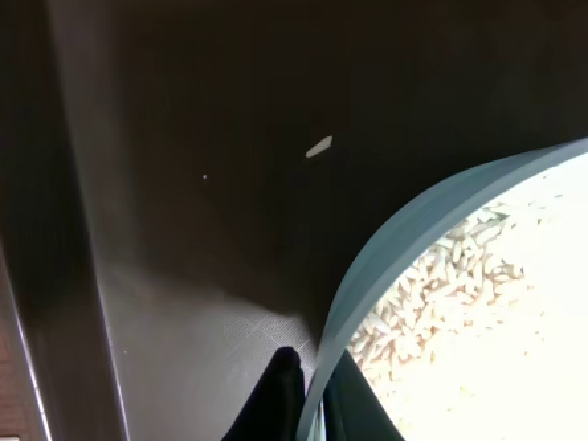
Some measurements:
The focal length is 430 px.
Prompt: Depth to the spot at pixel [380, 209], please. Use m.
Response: 0.103

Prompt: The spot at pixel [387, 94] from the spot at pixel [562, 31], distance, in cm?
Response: 4.1

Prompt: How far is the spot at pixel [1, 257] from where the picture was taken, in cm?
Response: 10.7

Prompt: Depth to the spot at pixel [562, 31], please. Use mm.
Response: 91

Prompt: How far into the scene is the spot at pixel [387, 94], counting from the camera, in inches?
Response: 3.8

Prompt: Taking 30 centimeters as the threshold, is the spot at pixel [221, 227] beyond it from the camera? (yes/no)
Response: No.

